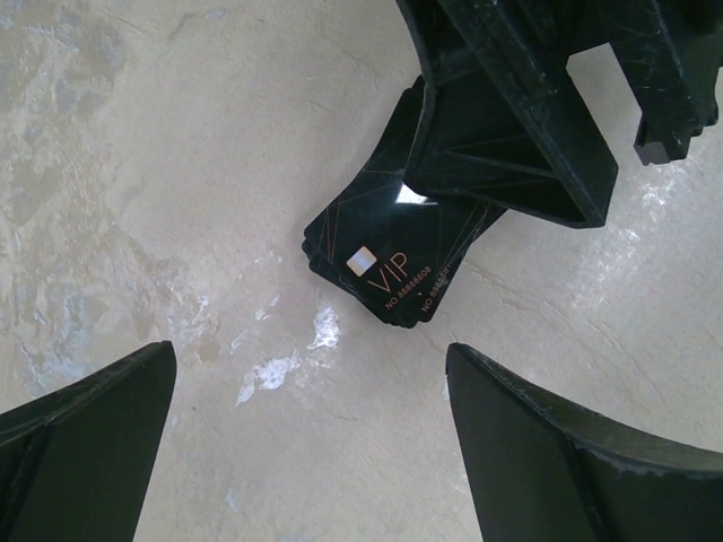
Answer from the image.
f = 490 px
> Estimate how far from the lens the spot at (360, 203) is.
20.7 cm.
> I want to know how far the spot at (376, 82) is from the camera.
22.6 cm.
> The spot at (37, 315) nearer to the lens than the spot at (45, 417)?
No.
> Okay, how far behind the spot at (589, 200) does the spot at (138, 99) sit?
10.3 cm.
